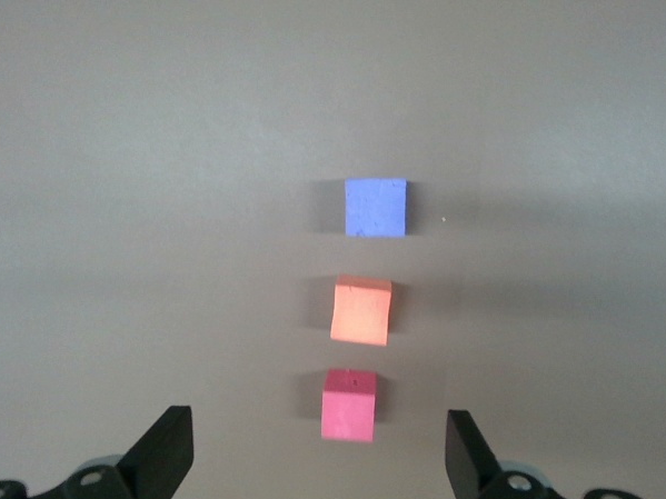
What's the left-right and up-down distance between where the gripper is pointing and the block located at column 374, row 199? 37 mm to the right, 111 mm up
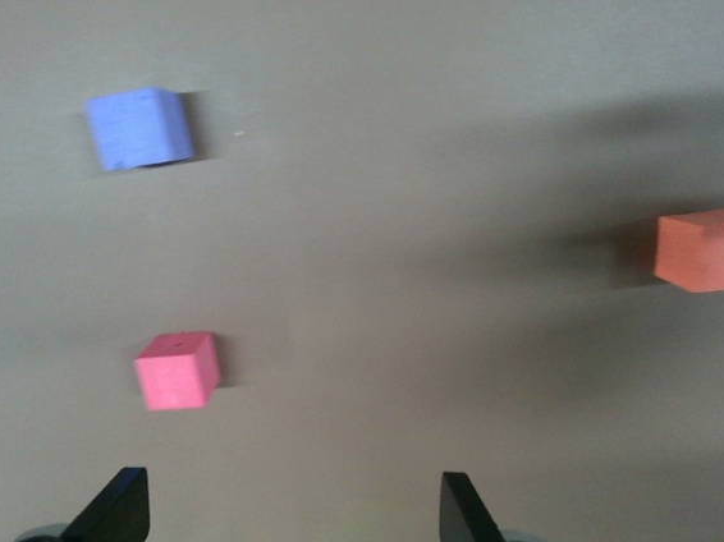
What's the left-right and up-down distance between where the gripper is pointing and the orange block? 333 mm to the right, 83 mm up
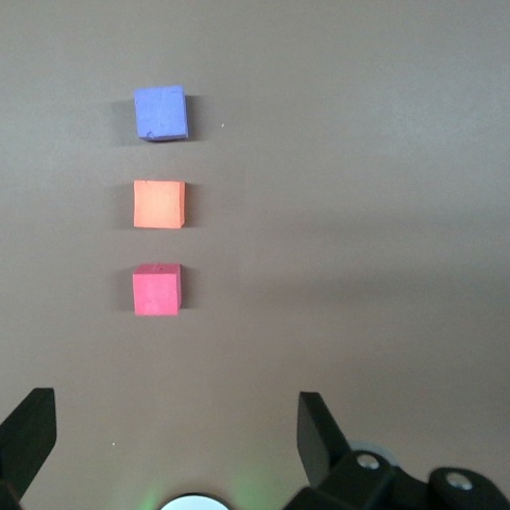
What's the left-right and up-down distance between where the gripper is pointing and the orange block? 48 mm to the left, 108 mm up
